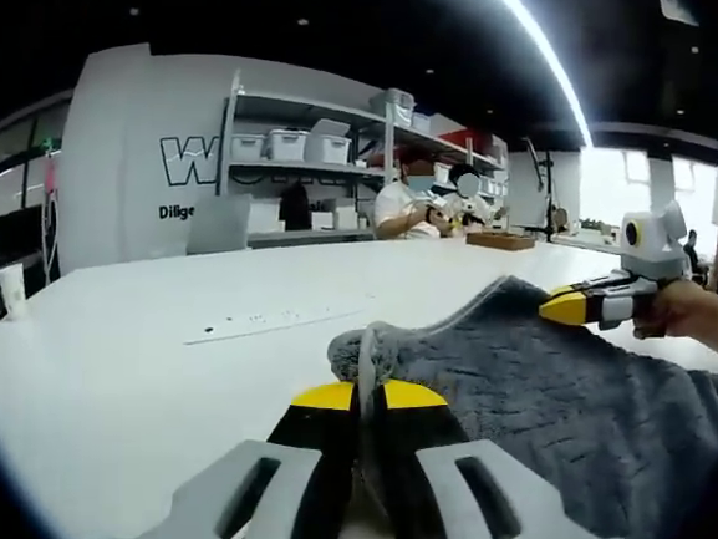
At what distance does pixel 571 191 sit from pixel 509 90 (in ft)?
8.88

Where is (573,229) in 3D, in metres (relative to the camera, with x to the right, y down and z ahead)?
(2.975, -0.541, 2.752)

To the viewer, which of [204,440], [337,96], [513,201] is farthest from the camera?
[513,201]

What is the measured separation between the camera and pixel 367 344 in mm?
115

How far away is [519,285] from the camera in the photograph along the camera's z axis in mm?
220

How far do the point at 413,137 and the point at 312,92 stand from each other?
1.30 meters

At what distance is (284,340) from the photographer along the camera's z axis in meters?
0.26

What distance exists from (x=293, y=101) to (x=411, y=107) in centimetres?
145.6

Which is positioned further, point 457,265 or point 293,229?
point 293,229

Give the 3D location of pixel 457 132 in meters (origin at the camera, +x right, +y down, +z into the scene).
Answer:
(1.745, -2.441, 4.026)

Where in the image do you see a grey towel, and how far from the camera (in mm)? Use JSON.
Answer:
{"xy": [560, 391], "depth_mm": 121}

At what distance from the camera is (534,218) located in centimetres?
452.1

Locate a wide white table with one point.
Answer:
(137,365)

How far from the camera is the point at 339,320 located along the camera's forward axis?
312 millimetres

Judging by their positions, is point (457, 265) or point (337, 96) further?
point (337, 96)

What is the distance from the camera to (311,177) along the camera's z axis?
272.0cm

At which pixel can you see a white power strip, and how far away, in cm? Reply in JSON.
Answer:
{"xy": [274, 325], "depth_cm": 28.9}

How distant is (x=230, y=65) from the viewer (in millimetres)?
1876

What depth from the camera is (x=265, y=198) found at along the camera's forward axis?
2.45 metres

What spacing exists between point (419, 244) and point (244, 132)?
2.12m
